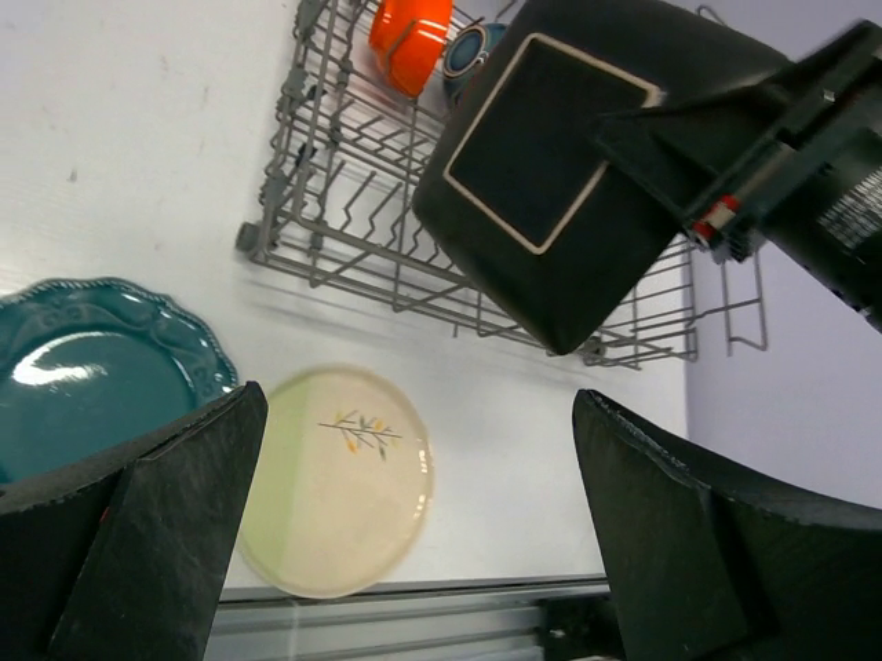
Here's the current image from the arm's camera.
Which of the two, the black square floral plate at pixel [551, 150] or the teal scalloped plate at pixel [97, 379], is farther from the gripper's fingertips right now?
[a] the black square floral plate
[b] the teal scalloped plate
b
Suppose the gripper doesn't move. Would the dish rack at pixel [345, 207] need to move left to come in line with it?
[a] No
[b] Yes
a
quick one: does the teal scalloped plate at pixel [97, 379] move right or left to get to the cream round plate at pixel [338, 475]?
[a] right
[b] left
a
For the cream round plate at pixel [338, 475] to reach the dish rack at pixel [345, 207], which vertical direction in the image does it need to move?
[a] down
[b] up
b
Quick one: is the black square floral plate at pixel [551, 150] farther from the lens than the cream round plate at pixel [338, 475], or closer?
[a] farther
[b] closer
b
